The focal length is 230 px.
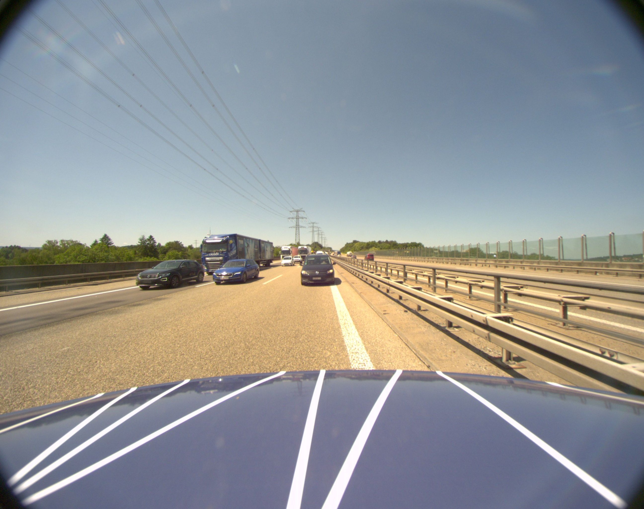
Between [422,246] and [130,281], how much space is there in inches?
2125

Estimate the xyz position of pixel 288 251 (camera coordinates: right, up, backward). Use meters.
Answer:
(-8.84, 1.44, -57.64)

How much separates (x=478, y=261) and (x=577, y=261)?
13.1 m

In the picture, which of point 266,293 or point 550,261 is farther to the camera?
point 550,261

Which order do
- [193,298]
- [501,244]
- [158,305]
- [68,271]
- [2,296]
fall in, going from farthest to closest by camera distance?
[501,244]
[68,271]
[2,296]
[193,298]
[158,305]

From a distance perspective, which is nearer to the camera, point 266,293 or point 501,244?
point 266,293

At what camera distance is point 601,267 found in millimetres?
19261

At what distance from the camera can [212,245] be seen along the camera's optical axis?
21.8 metres

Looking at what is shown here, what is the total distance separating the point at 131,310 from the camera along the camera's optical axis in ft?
25.2

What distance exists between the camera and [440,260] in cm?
4364

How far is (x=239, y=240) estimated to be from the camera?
911 inches

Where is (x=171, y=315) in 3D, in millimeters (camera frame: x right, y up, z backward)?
(-4574, -1772, -6826)

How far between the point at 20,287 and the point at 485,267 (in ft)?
141

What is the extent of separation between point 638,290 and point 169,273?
24267mm

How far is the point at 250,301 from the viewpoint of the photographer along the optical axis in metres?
8.67

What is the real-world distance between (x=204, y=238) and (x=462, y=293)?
66.8ft

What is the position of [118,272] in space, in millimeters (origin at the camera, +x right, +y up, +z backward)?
(-16831, -1239, -18624)

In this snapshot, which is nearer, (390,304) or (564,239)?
(390,304)

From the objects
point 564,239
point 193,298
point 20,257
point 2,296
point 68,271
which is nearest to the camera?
point 193,298

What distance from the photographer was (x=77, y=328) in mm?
5811

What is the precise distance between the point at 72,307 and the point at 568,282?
1049 inches

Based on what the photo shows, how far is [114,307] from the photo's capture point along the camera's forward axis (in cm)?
821

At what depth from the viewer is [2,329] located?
5.85 m
